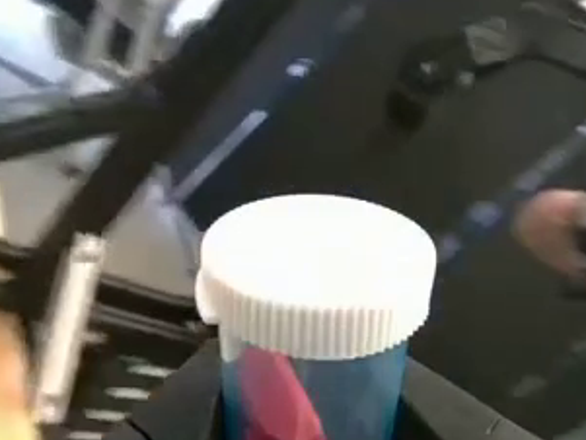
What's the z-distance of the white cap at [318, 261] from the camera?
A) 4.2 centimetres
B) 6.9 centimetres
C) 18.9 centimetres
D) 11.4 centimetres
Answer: B)
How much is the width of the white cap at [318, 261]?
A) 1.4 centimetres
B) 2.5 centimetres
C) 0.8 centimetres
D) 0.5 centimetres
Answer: B)
